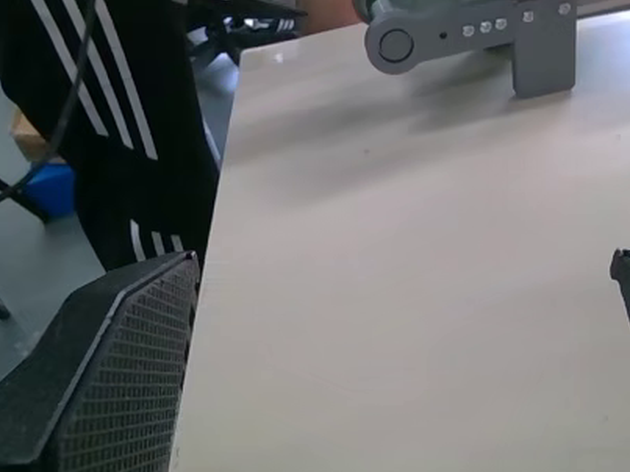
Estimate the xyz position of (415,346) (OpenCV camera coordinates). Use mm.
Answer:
(44, 49, 269)

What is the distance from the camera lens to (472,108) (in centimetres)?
41.5

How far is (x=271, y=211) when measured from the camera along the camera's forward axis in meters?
0.382

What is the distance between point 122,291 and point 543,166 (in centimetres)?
31.5

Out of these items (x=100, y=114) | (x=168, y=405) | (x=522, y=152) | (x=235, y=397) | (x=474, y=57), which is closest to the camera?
(x=168, y=405)

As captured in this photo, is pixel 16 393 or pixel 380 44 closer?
pixel 16 393

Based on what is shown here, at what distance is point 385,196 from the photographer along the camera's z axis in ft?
1.200

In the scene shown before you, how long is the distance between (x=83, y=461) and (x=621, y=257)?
84 millimetres

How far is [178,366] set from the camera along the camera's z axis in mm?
91

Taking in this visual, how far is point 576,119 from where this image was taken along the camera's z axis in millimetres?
375

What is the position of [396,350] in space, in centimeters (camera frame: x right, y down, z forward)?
(3.6, 5.1, 27.0)

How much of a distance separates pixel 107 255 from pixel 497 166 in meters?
0.663

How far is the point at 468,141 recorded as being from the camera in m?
0.388

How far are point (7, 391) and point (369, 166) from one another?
343 mm

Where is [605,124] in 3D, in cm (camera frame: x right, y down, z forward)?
(17.6, -6.8, 36.2)

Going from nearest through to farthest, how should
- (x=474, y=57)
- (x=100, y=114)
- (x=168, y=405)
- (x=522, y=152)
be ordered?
(x=168, y=405) < (x=522, y=152) < (x=474, y=57) < (x=100, y=114)

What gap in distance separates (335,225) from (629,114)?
19.2 cm

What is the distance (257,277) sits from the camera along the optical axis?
0.336 m

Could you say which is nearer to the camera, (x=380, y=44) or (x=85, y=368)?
(x=85, y=368)

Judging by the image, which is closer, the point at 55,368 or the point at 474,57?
the point at 55,368

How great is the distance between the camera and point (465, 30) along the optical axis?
16.03 inches

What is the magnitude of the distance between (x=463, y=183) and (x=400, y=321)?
0.360 feet

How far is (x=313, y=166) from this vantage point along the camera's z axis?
0.411m
